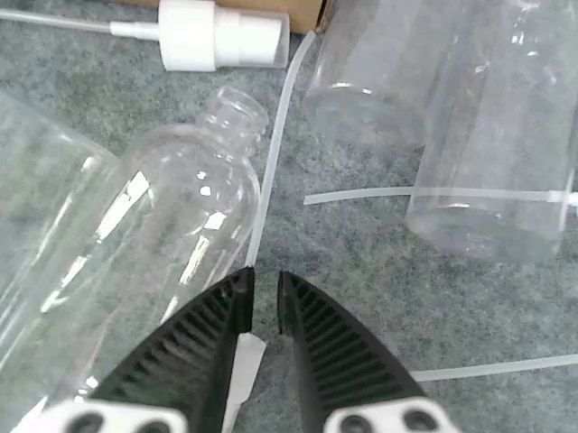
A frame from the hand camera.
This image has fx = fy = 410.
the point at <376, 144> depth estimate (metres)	0.15
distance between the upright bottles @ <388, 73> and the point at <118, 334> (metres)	0.13
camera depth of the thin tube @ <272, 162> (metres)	0.14
